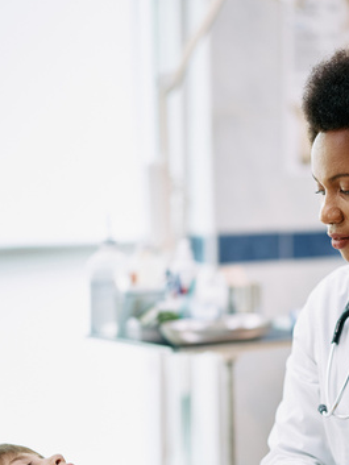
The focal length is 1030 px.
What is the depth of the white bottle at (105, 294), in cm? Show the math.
Edge pixels: (109, 238), (100, 338)
Physical size ~ 30.8 cm
Size in pixels = sqrt((109 - 100)**2 + (338 - 238)**2) = 100 px
Depth = focal length * physical size / size in pixels = 1030 * 30.8 / 100 = 317.2 cm
